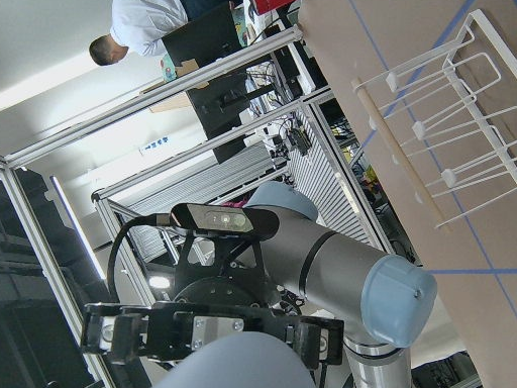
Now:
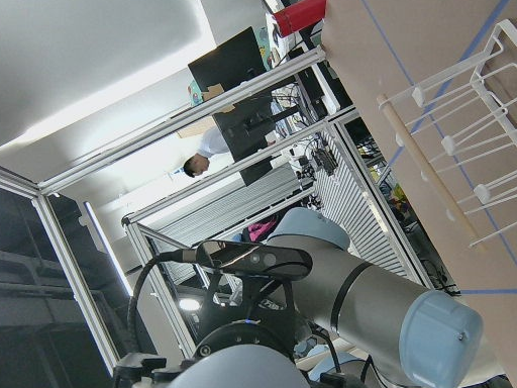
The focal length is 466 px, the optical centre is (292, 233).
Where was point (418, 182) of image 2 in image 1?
[390, 165]
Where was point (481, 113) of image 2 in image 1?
[451, 100]
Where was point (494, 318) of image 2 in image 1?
[457, 297]
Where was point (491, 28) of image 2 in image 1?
[463, 17]
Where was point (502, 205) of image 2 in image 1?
[468, 189]
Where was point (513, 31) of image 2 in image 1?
[484, 22]
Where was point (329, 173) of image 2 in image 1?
[303, 153]
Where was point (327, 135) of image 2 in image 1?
[302, 115]
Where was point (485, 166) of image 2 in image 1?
[453, 151]
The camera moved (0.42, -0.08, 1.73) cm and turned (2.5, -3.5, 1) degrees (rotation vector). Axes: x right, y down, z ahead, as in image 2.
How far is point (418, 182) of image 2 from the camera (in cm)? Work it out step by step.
Same point in image 1: (390, 165)
Lens distortion: small
Without the rotation = (390, 165) rotated by (-2.5, 3.5, -1) degrees = (418, 183)
Parallax in y = 183 - 182 = 1 px, too small to triangulate
Depth ≈ 116.9 cm
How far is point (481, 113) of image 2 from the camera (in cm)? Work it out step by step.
Same point in image 1: (451, 100)
Lens distortion: small
Without the rotation = (451, 100) rotated by (-2.5, 3.5, -1) degrees = (479, 116)
Parallax in y = 116 - 113 = 3 px, too small to triangulate
Depth ≈ 75.6 cm
